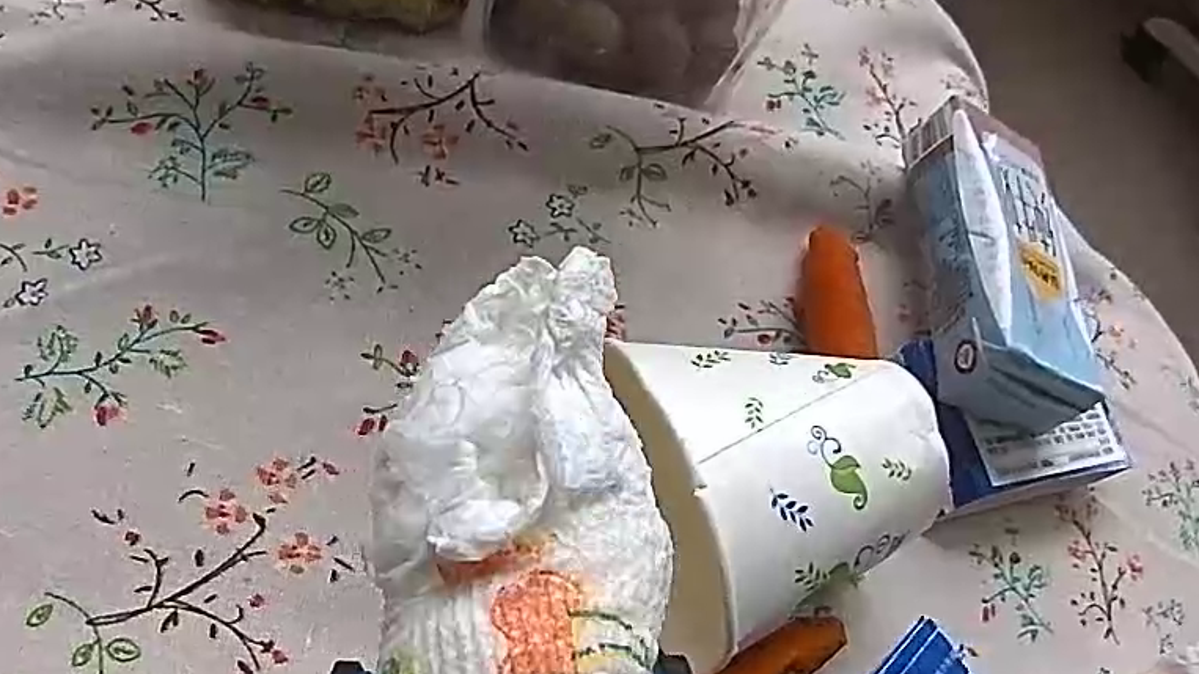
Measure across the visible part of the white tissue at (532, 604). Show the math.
Physical size ≈ 3.6 cm
Endpoints: (383, 602), (663, 607)
Size in the image = √((663 - 383)² + (607 - 602)²) = 280 px
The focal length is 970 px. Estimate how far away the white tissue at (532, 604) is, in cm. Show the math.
Depth = focal length · physical size / size in the image = 970 · 3.6 / 280 = 12.5 cm
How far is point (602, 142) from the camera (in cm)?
29.9
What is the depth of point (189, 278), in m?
0.246
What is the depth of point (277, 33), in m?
0.290
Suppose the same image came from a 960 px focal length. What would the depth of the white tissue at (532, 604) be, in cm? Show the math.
Depth = focal length · physical size / size in the image = 960 · 3.6 / 280 = 12.3 cm
